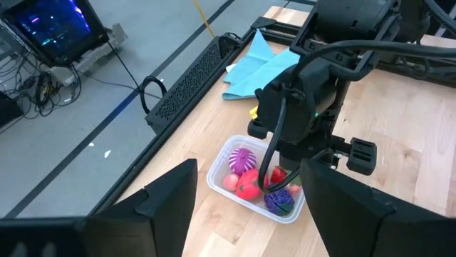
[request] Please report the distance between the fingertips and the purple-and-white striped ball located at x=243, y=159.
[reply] 33.9 cm.
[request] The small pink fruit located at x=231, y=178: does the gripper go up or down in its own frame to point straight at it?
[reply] Down.
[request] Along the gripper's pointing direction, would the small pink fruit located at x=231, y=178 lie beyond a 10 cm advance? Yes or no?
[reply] Yes.
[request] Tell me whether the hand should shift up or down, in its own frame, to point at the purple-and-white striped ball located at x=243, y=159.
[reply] Down.
